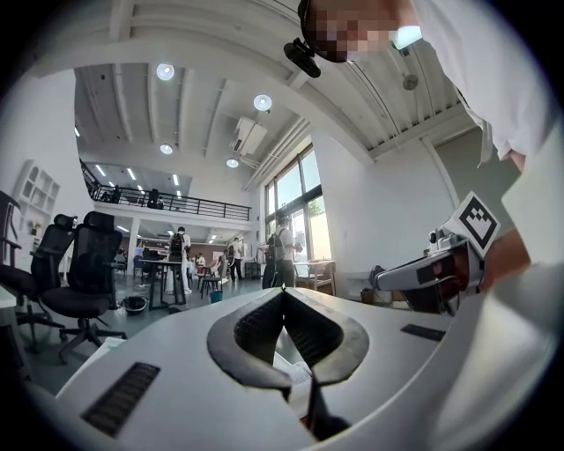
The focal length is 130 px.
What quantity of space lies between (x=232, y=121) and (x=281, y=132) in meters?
2.18

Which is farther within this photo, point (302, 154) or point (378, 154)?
point (302, 154)

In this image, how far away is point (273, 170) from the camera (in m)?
5.81

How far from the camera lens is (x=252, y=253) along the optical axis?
6.55 metres

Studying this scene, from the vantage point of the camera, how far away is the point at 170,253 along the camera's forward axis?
2429 mm

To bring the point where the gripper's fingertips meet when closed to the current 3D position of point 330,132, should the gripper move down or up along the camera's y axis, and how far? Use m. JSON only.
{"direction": "up", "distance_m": 1.344}

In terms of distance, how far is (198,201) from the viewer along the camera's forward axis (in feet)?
19.49

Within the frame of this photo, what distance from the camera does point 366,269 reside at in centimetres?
217.5

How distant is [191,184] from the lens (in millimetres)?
5860

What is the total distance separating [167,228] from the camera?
226.98 inches

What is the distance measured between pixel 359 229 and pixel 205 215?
621.6 cm

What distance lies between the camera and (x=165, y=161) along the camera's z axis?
5.08m

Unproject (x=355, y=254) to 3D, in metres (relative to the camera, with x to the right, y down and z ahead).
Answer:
(1.520, 0.630, 2.416)

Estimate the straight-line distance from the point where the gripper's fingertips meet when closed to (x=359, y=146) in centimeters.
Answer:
257.5

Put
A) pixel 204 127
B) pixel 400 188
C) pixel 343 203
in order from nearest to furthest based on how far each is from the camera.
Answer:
pixel 400 188, pixel 343 203, pixel 204 127

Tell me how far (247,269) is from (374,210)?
18.674 feet

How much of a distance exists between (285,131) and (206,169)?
450.2 cm

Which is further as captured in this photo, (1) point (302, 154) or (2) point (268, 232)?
(2) point (268, 232)

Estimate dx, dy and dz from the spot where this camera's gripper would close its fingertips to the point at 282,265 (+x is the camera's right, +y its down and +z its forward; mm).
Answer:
(32, 583, 1806)

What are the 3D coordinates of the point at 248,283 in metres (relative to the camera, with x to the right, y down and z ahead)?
(-1.182, 2.264, 4.644)

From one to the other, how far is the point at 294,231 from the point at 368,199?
9.101 feet

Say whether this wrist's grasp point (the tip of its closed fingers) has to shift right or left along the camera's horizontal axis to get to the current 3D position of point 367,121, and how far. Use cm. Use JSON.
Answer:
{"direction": "right", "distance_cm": 139.6}

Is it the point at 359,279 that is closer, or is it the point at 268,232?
the point at 359,279

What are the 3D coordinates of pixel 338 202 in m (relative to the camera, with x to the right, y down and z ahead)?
(1.364, -0.478, 2.897)

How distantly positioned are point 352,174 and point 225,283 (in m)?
5.29

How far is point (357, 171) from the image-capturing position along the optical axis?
2.54 metres

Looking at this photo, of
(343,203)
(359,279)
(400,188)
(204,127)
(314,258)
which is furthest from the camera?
(204,127)
